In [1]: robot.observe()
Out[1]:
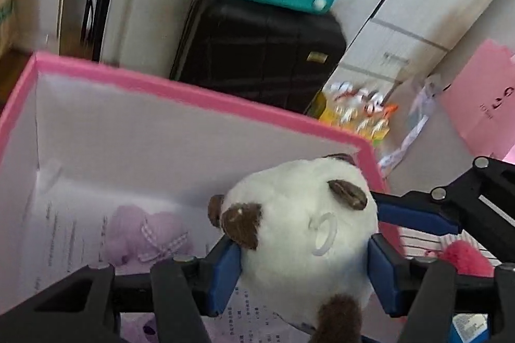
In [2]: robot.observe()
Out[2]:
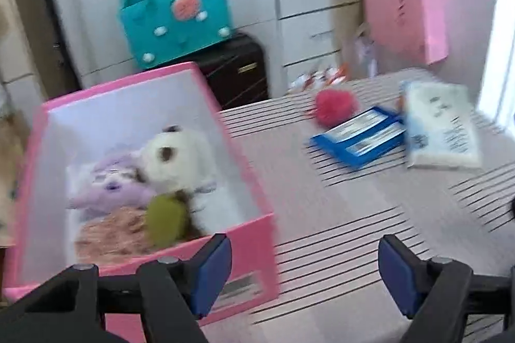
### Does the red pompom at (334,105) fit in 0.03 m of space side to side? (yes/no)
No

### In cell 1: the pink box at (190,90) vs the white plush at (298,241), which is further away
That would be the pink box.

